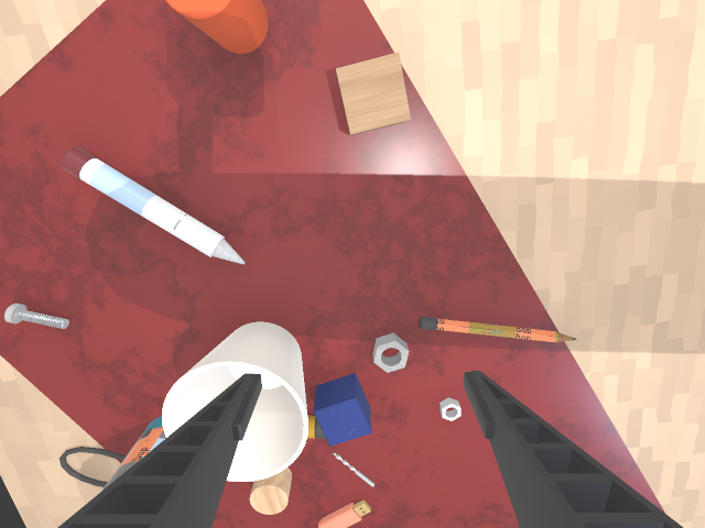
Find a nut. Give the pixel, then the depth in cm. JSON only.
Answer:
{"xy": [392, 360], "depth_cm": 31.5}

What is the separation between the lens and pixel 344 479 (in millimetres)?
359

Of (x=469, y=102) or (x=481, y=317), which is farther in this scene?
(x=481, y=317)

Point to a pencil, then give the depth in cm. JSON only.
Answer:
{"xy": [491, 330], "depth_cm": 30.3}

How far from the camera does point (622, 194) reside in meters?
0.28

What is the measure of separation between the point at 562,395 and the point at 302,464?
241 mm

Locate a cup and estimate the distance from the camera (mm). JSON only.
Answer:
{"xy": [273, 408], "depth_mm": 303}

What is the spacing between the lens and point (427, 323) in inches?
11.83

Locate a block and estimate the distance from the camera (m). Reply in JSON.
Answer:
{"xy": [373, 94], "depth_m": 0.225}

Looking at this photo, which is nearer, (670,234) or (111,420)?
(670,234)

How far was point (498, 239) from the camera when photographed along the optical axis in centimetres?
29.0

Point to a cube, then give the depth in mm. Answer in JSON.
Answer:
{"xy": [343, 409], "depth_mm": 293}

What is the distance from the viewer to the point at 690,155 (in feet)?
0.90

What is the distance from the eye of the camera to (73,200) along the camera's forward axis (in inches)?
10.95

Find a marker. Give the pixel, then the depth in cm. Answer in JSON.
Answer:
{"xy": [148, 205], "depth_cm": 26.2}

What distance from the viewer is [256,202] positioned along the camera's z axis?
0.28 m

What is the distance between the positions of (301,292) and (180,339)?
109mm

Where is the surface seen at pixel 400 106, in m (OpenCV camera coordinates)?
(0.028, -0.094, 0.227)

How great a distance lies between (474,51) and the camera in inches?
9.96

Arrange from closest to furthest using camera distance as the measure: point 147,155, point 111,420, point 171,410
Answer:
point 171,410
point 147,155
point 111,420

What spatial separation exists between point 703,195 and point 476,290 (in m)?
0.18

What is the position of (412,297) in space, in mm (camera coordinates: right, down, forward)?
(48, 27, 304)

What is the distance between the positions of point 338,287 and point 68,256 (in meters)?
0.21
